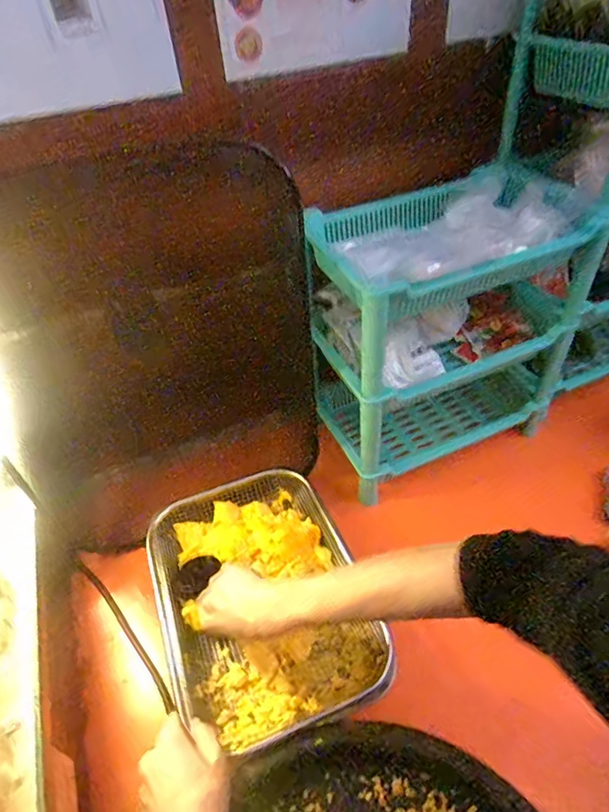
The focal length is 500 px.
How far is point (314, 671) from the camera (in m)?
0.532
